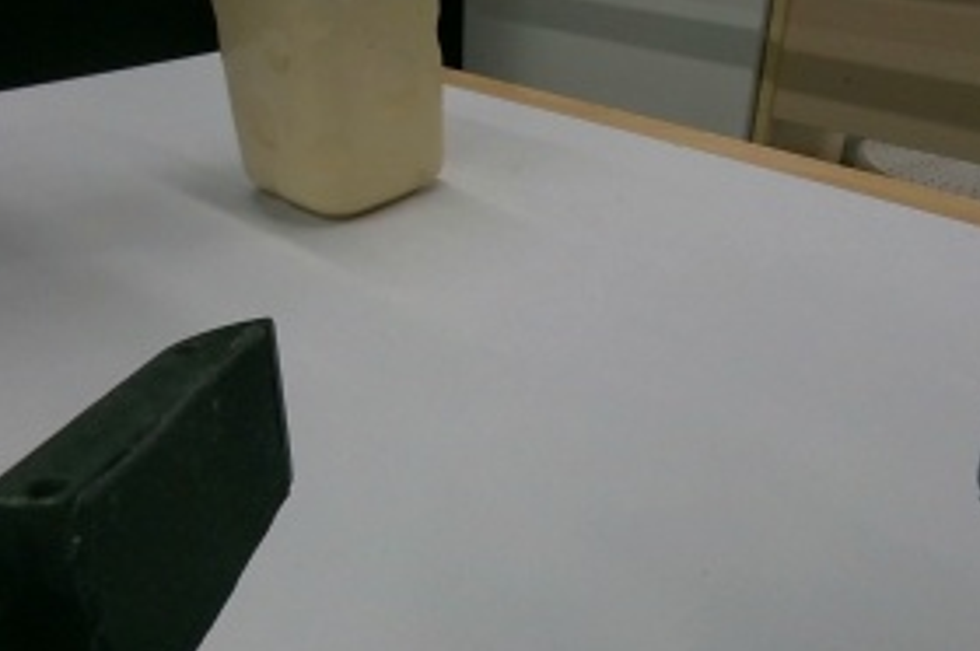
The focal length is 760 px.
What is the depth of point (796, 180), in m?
0.426
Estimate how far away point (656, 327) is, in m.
0.288
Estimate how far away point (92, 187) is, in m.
0.386
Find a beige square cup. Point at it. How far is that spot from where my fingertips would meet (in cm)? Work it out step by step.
Where the fingertips would meet: pixel (625, 344), depth: about 11.2 cm
Beige square cup: pixel (327, 19), depth: about 31.0 cm
Ahead = object depth - fingertip depth = 31.0 - 11.2 = 19.8 cm
Right of the fingertips: about -10.6 cm
Down from the fingertips: about -12.2 cm
Distance = sqrt(ahead^2 + right^2 + down^2) = sqrt(19.8^2 + (-10.6)^2 + (-12.2)^2) = 25.6 cm
